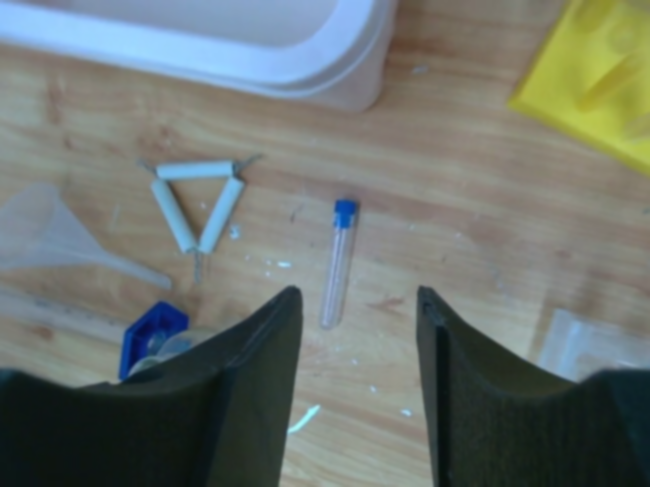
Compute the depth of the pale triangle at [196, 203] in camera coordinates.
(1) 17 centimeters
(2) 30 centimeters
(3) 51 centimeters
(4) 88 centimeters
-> 2
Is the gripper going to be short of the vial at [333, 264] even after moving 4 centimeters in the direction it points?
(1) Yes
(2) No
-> 1
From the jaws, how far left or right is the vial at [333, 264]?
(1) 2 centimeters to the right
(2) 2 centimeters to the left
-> 2
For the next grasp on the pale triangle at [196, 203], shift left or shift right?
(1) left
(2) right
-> 1
